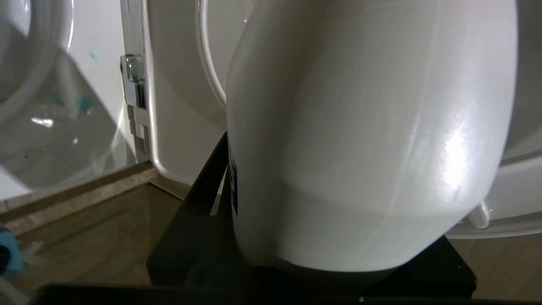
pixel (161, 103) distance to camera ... 12.8 inches
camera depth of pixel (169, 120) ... 12.9 inches
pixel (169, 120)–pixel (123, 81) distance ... 3.0 inches
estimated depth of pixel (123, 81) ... 13.0 inches
